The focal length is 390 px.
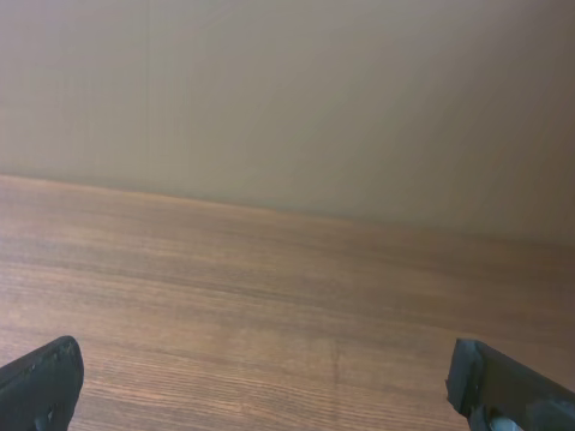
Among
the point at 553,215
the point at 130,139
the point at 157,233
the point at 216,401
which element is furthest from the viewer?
the point at 553,215

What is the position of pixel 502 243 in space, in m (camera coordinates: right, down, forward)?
(0.348, 0.045, 0.643)

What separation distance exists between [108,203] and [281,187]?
270mm

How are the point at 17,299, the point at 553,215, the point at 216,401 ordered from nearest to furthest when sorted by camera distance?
1. the point at 216,401
2. the point at 17,299
3. the point at 553,215

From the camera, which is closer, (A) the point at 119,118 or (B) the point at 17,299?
(B) the point at 17,299

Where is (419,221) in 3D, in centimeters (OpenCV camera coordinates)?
(22.1, 1.0, 66.3)

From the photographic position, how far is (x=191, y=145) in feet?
2.006

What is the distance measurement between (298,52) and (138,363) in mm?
449

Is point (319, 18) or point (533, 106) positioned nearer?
point (319, 18)

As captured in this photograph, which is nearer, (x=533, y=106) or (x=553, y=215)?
(x=533, y=106)

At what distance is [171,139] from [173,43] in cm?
14.1

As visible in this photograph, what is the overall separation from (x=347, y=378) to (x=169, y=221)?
13.25 inches

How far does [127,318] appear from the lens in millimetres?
366

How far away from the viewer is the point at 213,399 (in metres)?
0.301

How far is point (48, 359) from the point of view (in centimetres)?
7.8

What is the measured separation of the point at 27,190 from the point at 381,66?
56.3 cm

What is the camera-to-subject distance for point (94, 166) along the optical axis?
626 mm

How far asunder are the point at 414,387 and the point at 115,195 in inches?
19.81

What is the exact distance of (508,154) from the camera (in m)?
0.615

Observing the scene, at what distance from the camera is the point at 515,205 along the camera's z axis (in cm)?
64.9

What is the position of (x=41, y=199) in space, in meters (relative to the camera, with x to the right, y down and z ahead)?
(-0.364, -0.023, 0.558)

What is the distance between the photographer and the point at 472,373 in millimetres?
89

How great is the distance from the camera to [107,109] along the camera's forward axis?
1.932ft
